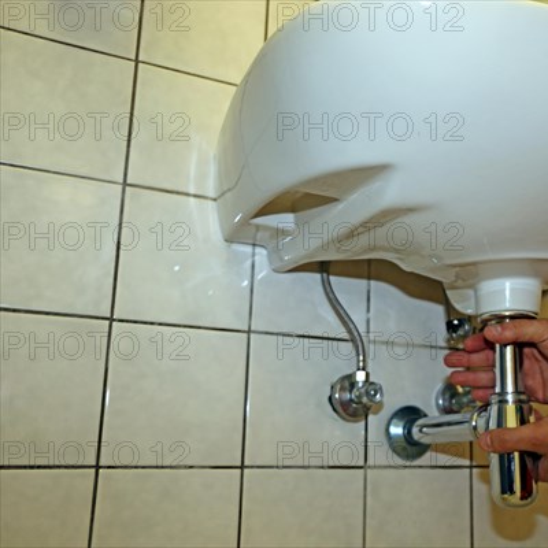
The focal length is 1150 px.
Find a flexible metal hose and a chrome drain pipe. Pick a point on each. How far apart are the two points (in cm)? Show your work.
Flexible metal hose: pixel (344, 318), depth ≈ 130.3 cm
Chrome drain pipe: pixel (476, 422), depth ≈ 121.6 cm
Difference in the image plane ≈ 17.9 cm
Depth difference = 130.3 − 121.6 = 8.7 cm
Distance = √(difference in the image plane² + depth difference²) = √(17.9² + 8.7²) = 19.9 cm
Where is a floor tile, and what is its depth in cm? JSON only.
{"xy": [174, 396], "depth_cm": 122.3}
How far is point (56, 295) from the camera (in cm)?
118.9
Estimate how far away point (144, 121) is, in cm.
127.0
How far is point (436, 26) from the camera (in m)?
0.996
